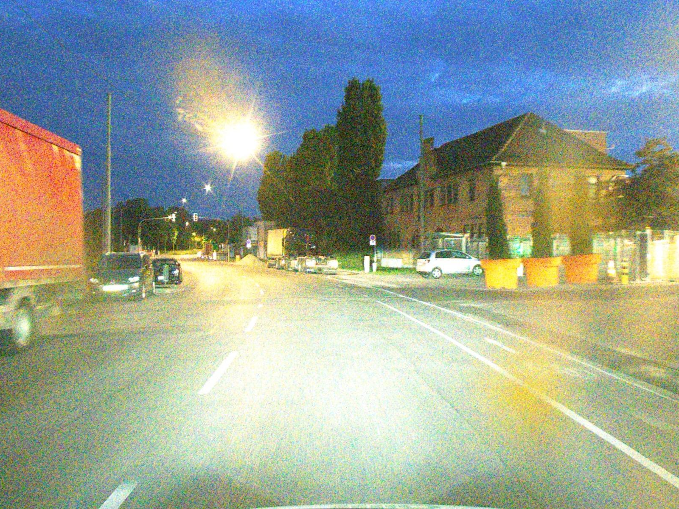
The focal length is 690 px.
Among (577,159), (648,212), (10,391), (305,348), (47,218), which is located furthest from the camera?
(577,159)

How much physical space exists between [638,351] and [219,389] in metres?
6.81

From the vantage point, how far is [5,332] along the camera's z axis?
1056 centimetres

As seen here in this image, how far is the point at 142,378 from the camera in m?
8.53

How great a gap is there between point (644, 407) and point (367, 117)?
2381 inches

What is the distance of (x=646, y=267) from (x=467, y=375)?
76.6 feet

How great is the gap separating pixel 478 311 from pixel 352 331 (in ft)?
19.2

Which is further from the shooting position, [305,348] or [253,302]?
[253,302]

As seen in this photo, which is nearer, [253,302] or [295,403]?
[295,403]

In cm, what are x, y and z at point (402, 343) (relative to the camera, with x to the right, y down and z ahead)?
(109, 147, 1191)

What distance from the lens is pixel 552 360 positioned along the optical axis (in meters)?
10.1

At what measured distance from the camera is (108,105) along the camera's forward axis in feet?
141

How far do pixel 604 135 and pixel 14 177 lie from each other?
50.4m

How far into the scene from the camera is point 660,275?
3060 cm

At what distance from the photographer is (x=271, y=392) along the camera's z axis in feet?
24.7

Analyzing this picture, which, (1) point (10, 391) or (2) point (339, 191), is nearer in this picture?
(1) point (10, 391)

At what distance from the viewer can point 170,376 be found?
338 inches

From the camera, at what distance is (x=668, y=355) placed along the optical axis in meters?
10.3

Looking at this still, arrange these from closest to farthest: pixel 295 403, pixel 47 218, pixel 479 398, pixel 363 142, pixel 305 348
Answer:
pixel 295 403 < pixel 479 398 < pixel 305 348 < pixel 47 218 < pixel 363 142

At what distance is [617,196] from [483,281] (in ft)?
42.0

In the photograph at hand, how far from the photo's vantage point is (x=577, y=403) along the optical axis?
7.21 m

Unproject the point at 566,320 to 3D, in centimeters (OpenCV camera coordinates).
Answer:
(506, 141, 1524)

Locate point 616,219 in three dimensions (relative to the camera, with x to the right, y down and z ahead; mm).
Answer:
(16634, -1987, 40860)
